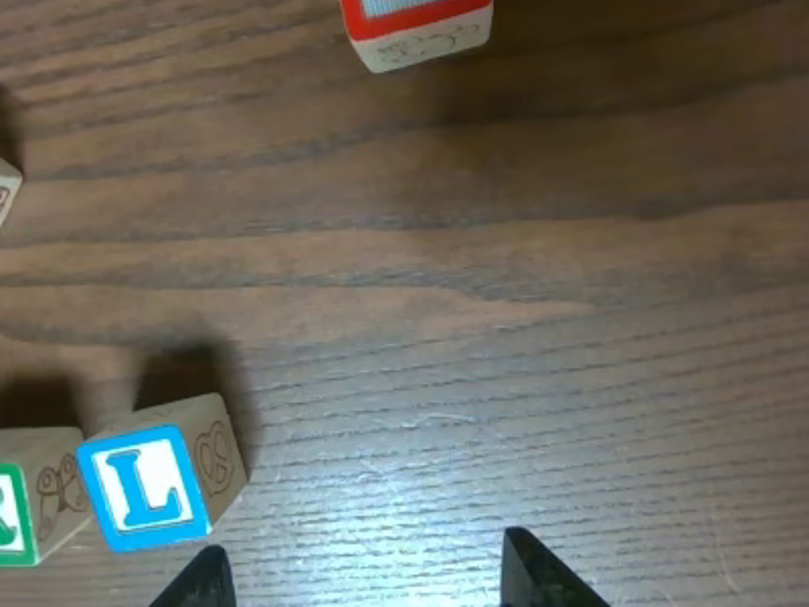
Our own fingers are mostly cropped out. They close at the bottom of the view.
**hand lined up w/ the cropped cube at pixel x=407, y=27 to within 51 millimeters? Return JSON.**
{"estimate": false}

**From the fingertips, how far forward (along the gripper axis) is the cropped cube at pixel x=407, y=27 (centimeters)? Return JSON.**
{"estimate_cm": 7.8}

